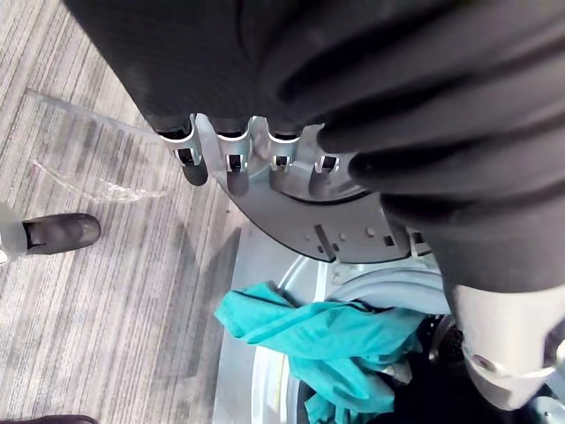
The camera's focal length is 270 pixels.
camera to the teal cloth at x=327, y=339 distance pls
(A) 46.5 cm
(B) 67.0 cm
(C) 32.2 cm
(C) 32.2 cm
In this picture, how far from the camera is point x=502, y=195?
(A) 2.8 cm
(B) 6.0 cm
(B) 6.0 cm
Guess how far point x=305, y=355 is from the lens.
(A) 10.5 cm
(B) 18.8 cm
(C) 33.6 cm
(C) 33.6 cm
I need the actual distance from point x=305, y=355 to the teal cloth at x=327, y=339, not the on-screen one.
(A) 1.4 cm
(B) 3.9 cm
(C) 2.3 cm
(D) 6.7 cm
(B) 3.9 cm
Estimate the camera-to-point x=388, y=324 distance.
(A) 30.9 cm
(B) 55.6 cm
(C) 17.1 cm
(A) 30.9 cm
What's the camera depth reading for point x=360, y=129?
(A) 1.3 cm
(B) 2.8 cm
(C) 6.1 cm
(C) 6.1 cm
